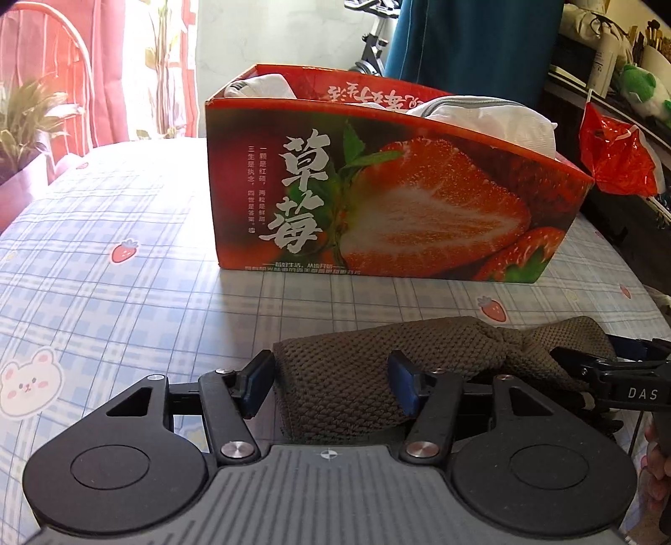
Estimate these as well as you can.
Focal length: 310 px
[request] distance between the strawberry box near (x=377, y=201) and the surface at (x=123, y=333)? A rough figure will do. Reply in plain English.
[reply] The actual distance between the strawberry box near (x=377, y=201) and the surface at (x=123, y=333) is close to 195 millimetres.
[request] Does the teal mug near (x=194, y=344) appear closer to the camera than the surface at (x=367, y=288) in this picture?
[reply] No teal mug in view, so I can't say.
[request] depth from camera for the surface at (x=446, y=512)
A rough figure will do. Reply in plain English.
[reply] The z-distance from the camera to the surface at (x=446, y=512) is 41 millimetres.
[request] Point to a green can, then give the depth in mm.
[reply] I can't find the green can in this picture.
[request] Where in the image do you see the olive knitted cloth, and how far from the camera (in mm)?
[reply] (x=360, y=377), 145 millimetres
[request] What distance separates the surface at (x=343, y=20) from the camera? A rough figure will do. Reply in plain English.
[reply] The surface at (x=343, y=20) is at a depth of 1469 millimetres.
